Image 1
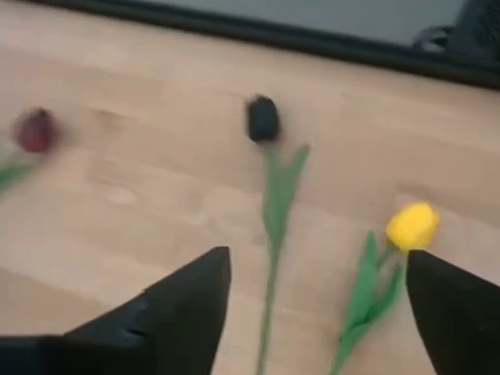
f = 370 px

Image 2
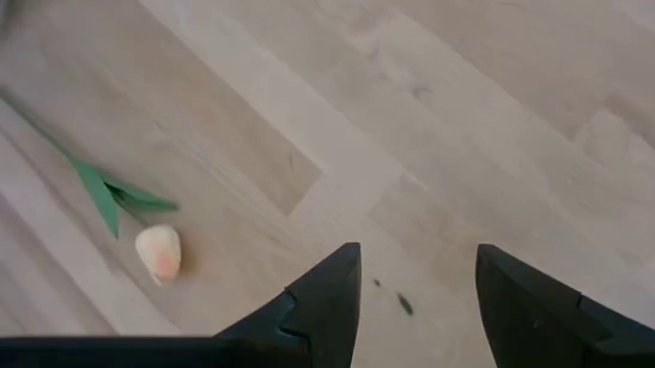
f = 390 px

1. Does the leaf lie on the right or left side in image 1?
right
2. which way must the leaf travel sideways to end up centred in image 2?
right
